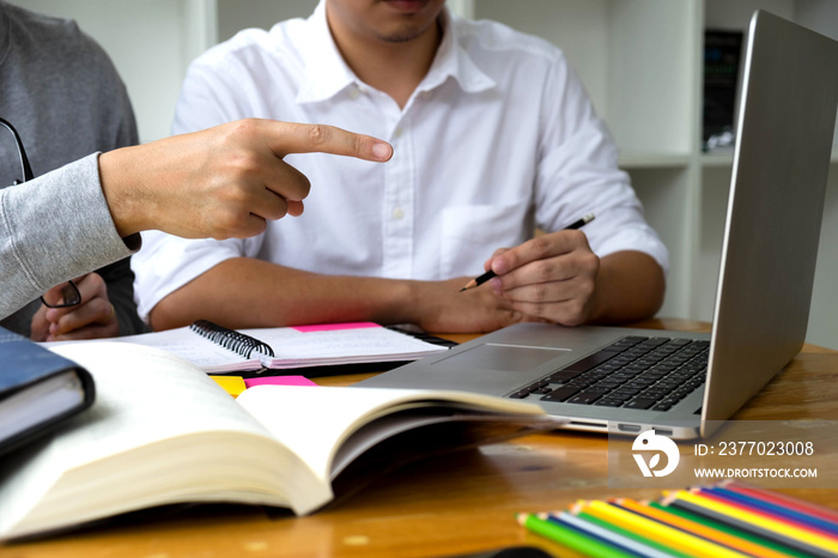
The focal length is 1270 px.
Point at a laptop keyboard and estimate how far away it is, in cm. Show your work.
Pixel: (627, 374)
Opposite edges: (510, 395), (706, 362)
Apparent size = √((706 - 510)² + (395 - 362)²) = 199 px
Real size ≈ 13.6 cm
Distance = focal length × real size / apparent size = 1270 × 13.6 / 199 = 86.8 cm
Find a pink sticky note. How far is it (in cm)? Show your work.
Pixel: (334, 327)
Opposite edges: (295, 328), (378, 325)
Apparent size = √((378 - 295)² + (328 - 325)²) = 83 px
Real size ≈ 7.3 cm
Distance = focal length × real size / apparent size = 1270 × 7.3 / 83 = 111.7 cm
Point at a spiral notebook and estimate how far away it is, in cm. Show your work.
Pixel: (290, 345)
Opposite edges: (46, 345), (451, 345)
Apparent size = 451 - 46 = 405 px
Real size ≈ 31.2 cm
Distance = focal length × real size / apparent size = 1270 × 31.2 / 405 = 97.8 cm
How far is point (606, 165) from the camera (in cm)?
137.8
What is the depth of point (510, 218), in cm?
138.3
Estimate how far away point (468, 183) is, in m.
1.37
